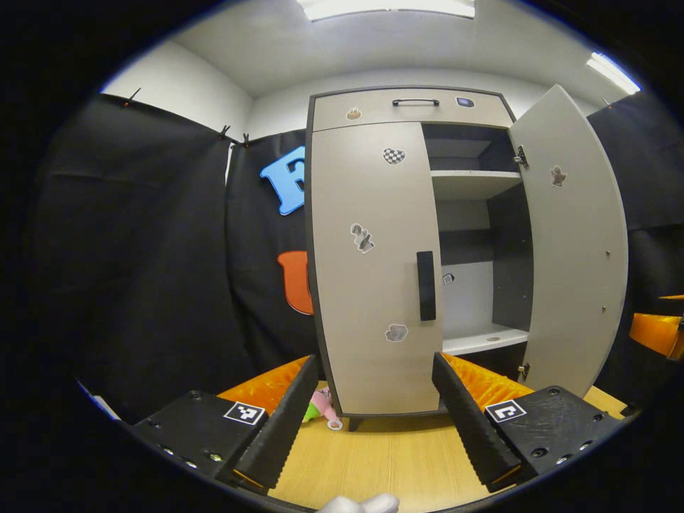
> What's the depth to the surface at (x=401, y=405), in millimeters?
about 433 millimeters
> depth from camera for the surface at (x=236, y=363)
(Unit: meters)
about 0.864 meters
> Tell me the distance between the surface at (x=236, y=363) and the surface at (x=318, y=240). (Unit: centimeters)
about 84.3 centimeters
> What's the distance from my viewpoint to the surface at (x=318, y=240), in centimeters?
about 44.9 centimeters
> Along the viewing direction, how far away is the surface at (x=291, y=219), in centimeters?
about 96.2 centimeters
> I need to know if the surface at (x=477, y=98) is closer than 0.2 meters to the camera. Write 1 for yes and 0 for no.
0
